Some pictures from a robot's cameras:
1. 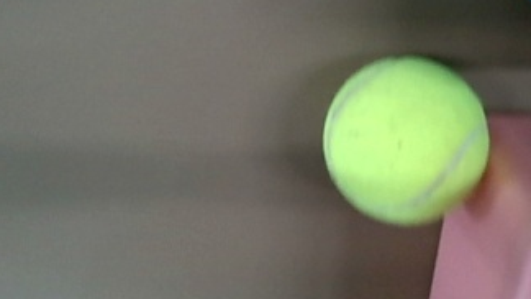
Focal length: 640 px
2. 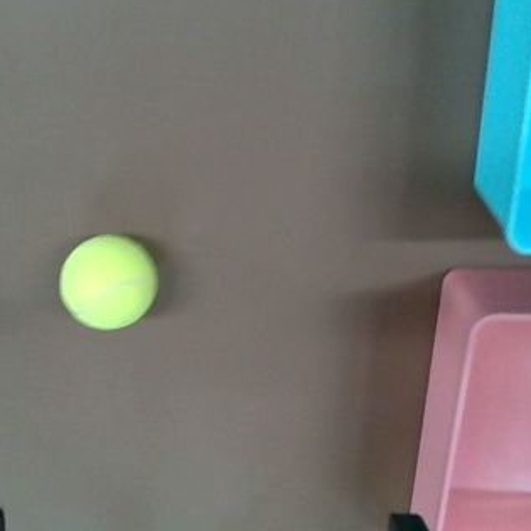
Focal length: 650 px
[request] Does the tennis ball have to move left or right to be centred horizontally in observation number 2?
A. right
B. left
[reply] A
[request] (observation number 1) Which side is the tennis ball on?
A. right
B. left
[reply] A
